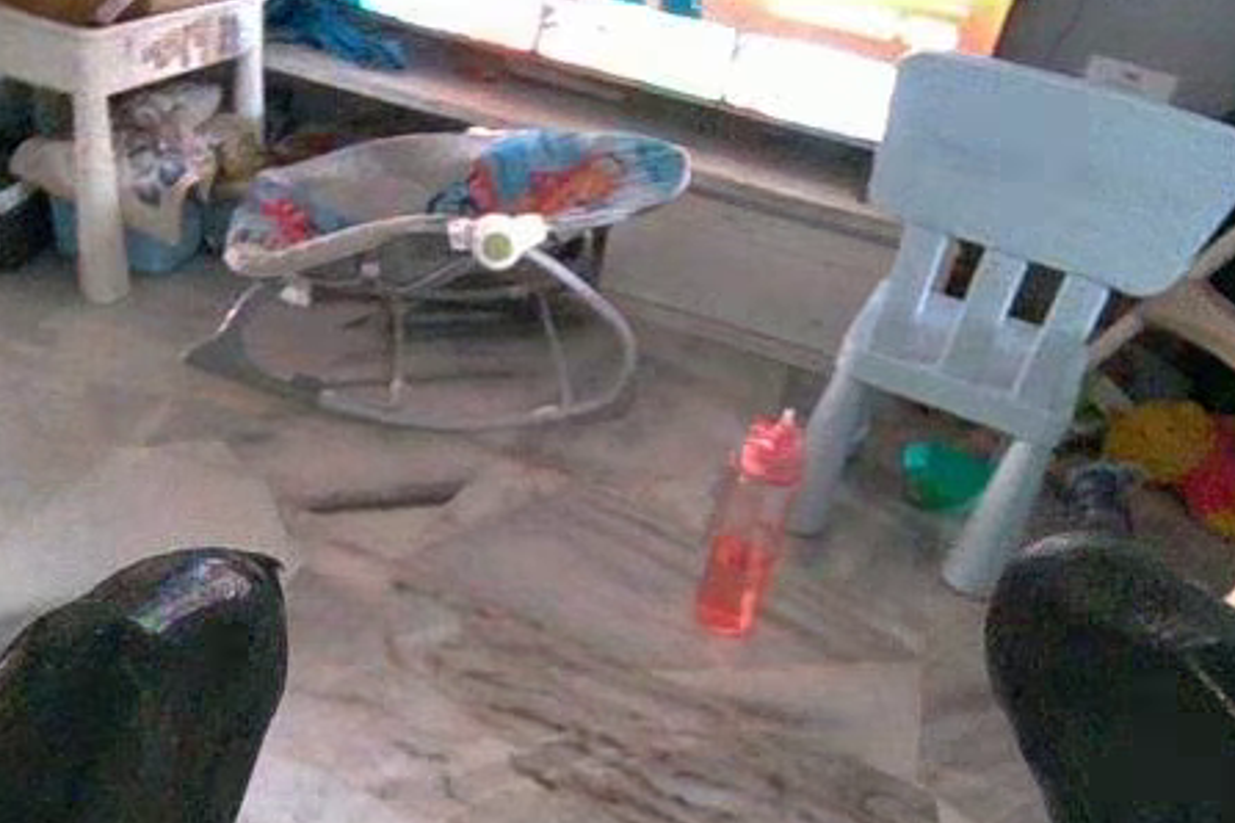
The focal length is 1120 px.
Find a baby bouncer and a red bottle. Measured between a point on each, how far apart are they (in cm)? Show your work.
Baby bouncer: pixel (457, 233), depth ≈ 144.7 cm
Red bottle: pixel (744, 548), depth ≈ 126.3 cm
Difference in the image plane ≈ 52.6 cm
Depth difference = 144.7 - 126.3 = 18.4 cm
Distance = √(difference in the image plane² + depth difference²) = √(52.6² + 18.4²) = 55.7 cm
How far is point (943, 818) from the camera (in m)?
1.132
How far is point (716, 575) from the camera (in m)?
1.293
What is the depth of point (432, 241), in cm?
149.1
